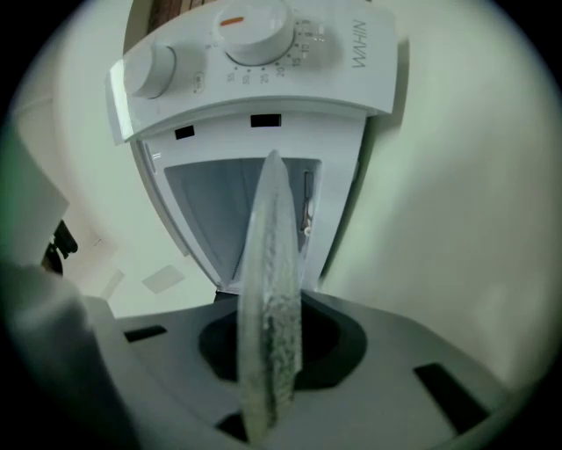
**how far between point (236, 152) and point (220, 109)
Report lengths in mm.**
Straight line: 42 mm.

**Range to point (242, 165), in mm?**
The camera is 361 mm from point (242, 165).

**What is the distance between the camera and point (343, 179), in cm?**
It's about 12.5 cm away.

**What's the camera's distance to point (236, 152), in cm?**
Roughly 11.2 cm from the viewpoint.

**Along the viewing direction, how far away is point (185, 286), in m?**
Maybe 0.651 m.

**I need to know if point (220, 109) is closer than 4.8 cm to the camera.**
no

